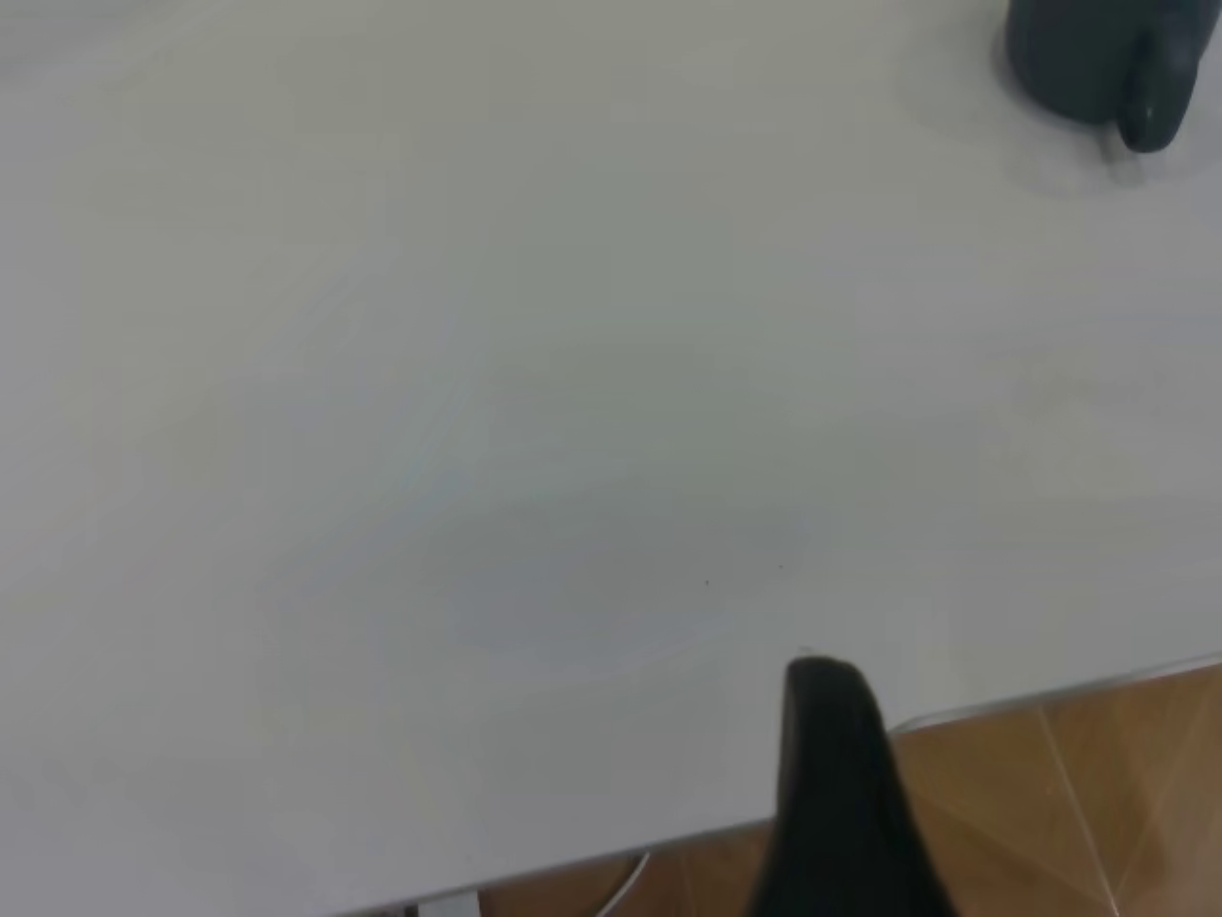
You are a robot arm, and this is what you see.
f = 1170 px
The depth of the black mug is 48.8 cm.
